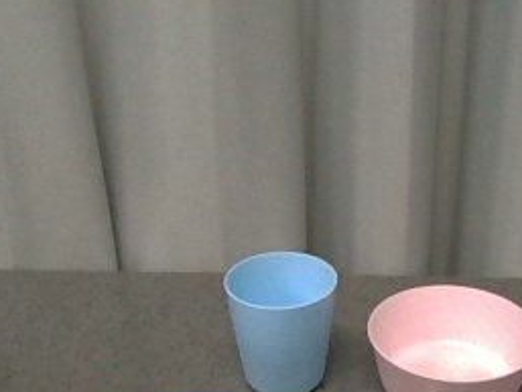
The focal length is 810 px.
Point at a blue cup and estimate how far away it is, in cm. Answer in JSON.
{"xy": [279, 291], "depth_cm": 59.1}
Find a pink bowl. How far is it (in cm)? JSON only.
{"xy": [453, 346], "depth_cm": 61.7}
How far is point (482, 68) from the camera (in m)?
0.67
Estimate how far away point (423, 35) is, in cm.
63.2
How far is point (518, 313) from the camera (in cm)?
58.6
